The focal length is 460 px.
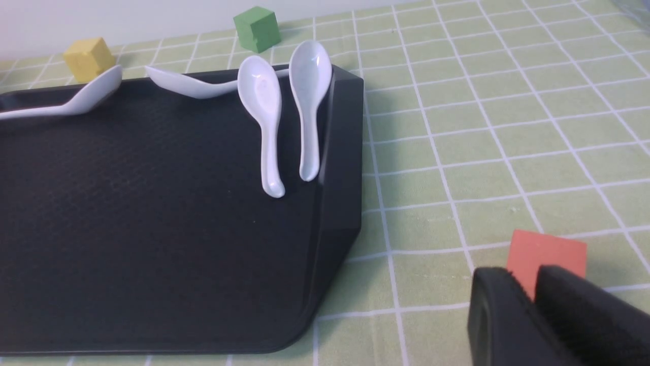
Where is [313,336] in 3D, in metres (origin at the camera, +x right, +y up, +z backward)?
(-0.012, -0.080, -0.255)

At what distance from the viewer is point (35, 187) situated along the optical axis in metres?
0.384

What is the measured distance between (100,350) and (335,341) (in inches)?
5.26

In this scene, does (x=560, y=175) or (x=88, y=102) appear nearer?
(x=560, y=175)

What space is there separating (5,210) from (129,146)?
0.106 m

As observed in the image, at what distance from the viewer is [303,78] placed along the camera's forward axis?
41.4 cm

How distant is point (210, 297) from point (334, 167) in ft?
0.375

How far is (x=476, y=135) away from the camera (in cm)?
35.7

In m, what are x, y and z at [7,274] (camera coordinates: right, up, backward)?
(-0.225, -0.057, -0.318)

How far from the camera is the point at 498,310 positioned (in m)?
0.090

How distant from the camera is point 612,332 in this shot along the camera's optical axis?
83 millimetres

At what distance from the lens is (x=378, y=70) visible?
0.446 meters

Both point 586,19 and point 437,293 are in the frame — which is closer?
point 437,293

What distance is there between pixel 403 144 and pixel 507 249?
12.2cm

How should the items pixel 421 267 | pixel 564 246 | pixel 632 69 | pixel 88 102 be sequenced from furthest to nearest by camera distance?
pixel 88 102, pixel 632 69, pixel 421 267, pixel 564 246

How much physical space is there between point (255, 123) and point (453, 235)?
20.5 cm

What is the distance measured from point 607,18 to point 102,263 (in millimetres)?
497

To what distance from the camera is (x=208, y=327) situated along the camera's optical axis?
10.51 inches

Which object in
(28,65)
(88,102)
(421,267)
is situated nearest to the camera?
(421,267)

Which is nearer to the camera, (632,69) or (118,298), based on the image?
(118,298)

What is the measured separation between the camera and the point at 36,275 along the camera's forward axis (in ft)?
1.029

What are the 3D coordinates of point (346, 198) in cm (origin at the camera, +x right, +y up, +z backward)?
(0.7, -0.4, -28.6)

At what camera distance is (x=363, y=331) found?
0.253 meters
